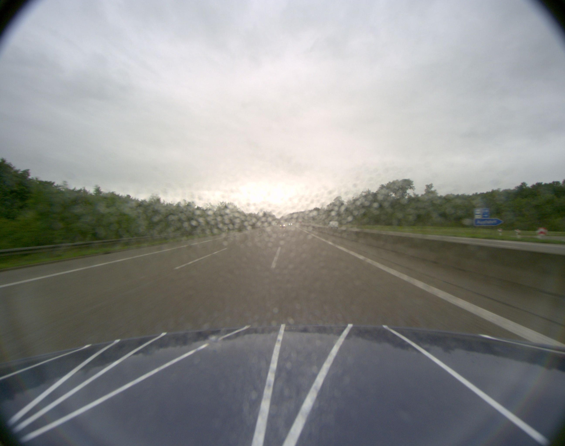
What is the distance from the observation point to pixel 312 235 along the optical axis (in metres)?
23.7

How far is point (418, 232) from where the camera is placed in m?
33.9

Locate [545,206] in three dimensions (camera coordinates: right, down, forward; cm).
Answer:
(10001, -712, 7582)

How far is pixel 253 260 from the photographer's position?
9.09 meters

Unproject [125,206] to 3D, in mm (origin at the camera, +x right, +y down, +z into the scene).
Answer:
(-16935, -2046, 21300)

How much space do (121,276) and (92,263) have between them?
176 inches

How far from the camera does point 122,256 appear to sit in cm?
1159

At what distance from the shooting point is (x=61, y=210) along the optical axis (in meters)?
13.8

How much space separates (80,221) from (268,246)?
14.9 meters

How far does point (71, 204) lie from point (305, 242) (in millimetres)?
17563

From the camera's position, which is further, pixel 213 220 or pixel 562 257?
pixel 213 220

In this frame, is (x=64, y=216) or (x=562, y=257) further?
(x=64, y=216)

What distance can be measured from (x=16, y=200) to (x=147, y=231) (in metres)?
43.7

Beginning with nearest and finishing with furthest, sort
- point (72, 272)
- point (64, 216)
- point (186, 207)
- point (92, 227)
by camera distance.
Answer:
point (72, 272) < point (64, 216) < point (92, 227) < point (186, 207)

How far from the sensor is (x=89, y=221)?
15.9 metres

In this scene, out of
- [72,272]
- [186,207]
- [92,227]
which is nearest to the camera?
[72,272]

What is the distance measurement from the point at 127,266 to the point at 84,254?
5.58 m

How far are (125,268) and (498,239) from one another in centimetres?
3188

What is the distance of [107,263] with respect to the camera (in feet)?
31.2

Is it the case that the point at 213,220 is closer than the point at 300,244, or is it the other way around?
the point at 300,244

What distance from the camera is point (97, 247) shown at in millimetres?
16026

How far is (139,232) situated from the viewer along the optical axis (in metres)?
20.6

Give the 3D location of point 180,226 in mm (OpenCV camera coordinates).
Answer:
(-15087, 198, 29107)
